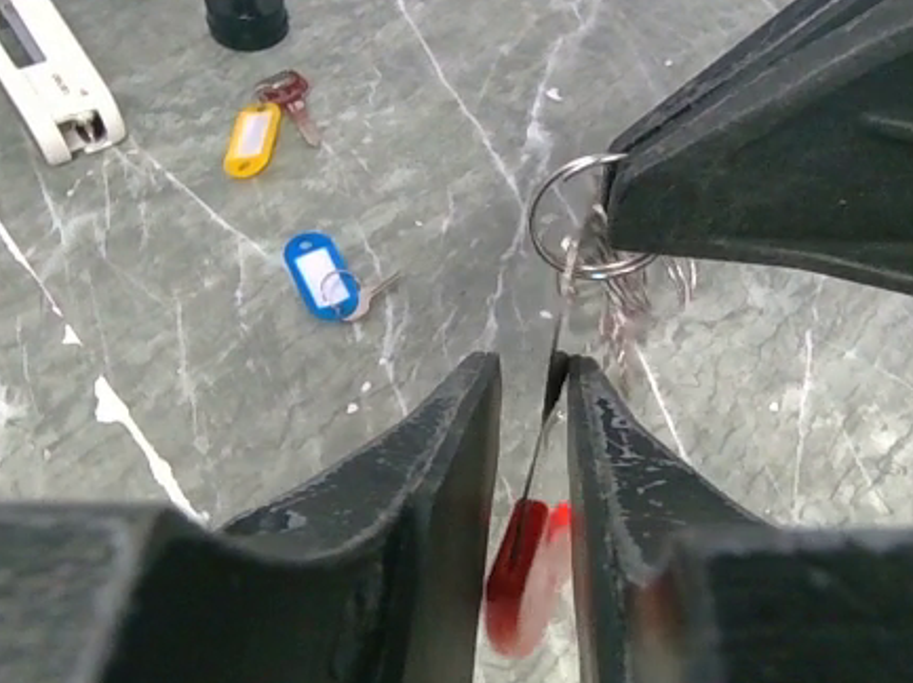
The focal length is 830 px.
### Would shoving the yellow key tag at [260, 119] rightward bring it closer to the middle of the picture?
yes

### With a gradient filter shading the upper part of the frame, which of the blue-tagged key at [329, 291] or the yellow key tag at [260, 119] receives heavier shading?
the yellow key tag

### If you slide a sheet of paper down over the printed photo from its top edge, which of the yellow key tag at [260, 119] or the blue-tagged key at [329, 291] gets hidden first?
the yellow key tag

